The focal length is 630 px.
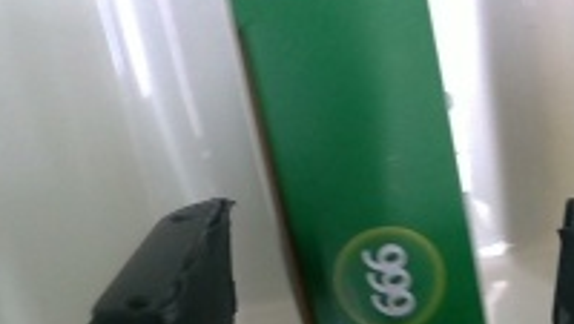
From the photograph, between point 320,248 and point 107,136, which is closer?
point 320,248

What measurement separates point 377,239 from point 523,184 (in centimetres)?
15.6

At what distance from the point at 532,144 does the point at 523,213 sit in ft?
0.09

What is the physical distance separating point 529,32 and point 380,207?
0.16 meters

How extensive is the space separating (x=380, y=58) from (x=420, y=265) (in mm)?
31

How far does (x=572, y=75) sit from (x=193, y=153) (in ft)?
0.46

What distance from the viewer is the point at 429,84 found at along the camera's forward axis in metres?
0.09

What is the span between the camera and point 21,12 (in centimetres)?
23.3

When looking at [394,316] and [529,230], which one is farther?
[529,230]

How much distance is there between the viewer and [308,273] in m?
0.09

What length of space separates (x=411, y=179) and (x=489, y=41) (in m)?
0.15

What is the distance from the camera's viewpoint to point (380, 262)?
9.2 centimetres

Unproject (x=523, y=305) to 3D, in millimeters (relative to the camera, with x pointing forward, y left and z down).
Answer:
(236, -94, 57)

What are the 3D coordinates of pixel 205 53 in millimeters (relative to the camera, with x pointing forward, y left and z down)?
(230, 28, -38)

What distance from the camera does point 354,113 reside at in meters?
0.09

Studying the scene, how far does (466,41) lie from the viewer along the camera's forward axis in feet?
0.73

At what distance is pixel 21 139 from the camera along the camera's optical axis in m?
0.24

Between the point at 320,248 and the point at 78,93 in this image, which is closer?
the point at 320,248

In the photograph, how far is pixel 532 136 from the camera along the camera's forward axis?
8.86 inches

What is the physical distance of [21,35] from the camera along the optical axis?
0.768ft

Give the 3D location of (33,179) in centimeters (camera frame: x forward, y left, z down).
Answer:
(24.3, 9.4, 0.7)
